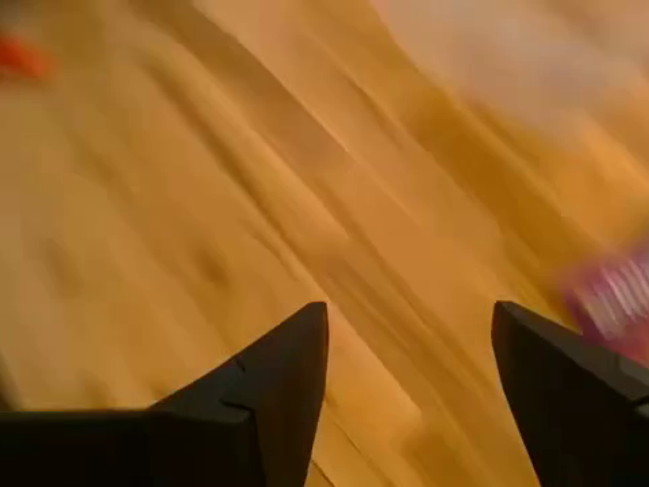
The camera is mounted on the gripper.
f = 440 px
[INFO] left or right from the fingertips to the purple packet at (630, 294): Right
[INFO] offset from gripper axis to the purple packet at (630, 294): 6.0in right; 2.8in down
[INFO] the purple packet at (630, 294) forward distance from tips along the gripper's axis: 6.1in
